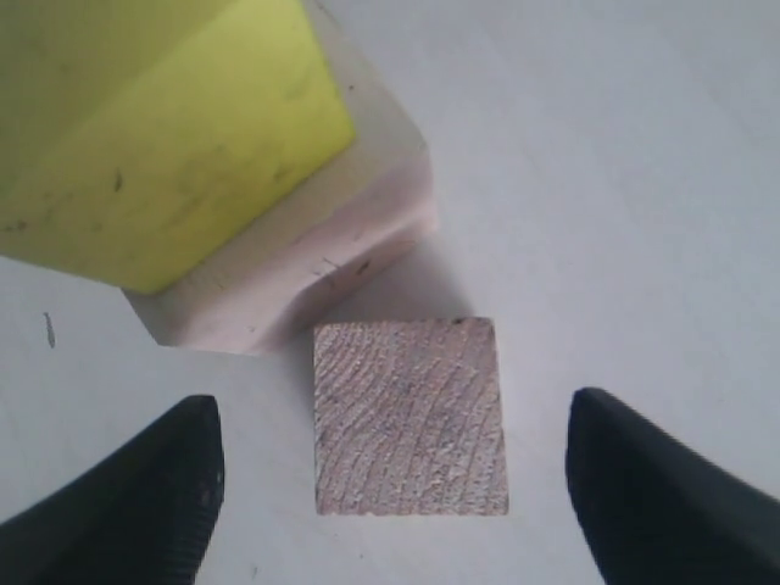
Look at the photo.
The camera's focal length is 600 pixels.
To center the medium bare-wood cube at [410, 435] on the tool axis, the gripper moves 5mm right and 21mm down.
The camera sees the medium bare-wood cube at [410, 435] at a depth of 155mm.
